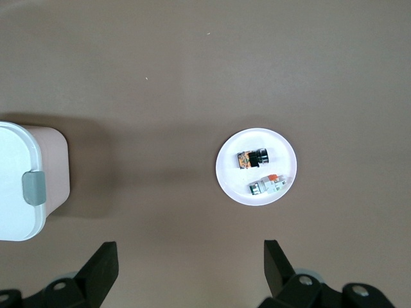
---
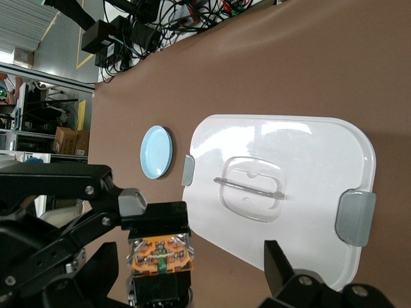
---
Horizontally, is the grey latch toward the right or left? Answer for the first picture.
left
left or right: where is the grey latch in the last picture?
right
